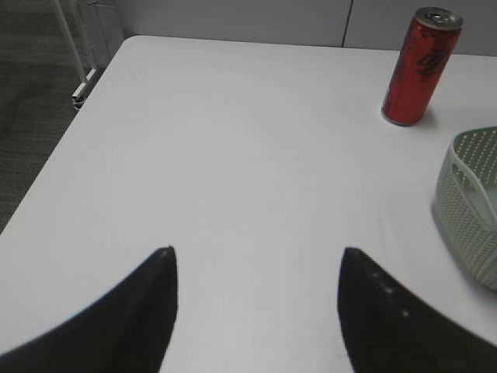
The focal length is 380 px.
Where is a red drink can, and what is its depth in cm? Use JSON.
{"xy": [433, 31], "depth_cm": 43.1}
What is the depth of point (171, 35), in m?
0.688
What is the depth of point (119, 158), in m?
0.486
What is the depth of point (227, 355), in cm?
33.0
